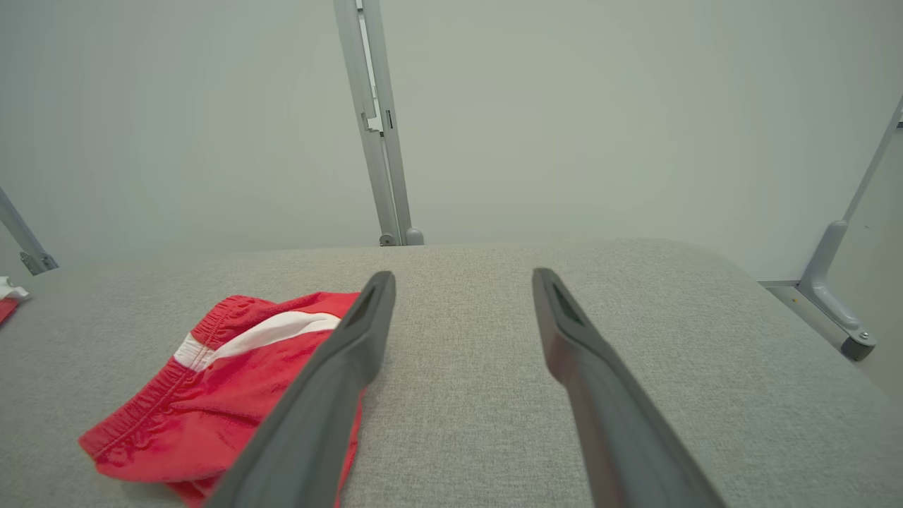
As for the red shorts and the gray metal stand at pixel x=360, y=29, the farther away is the gray metal stand.
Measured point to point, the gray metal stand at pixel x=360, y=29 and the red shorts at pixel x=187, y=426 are 64.5 cm apart.
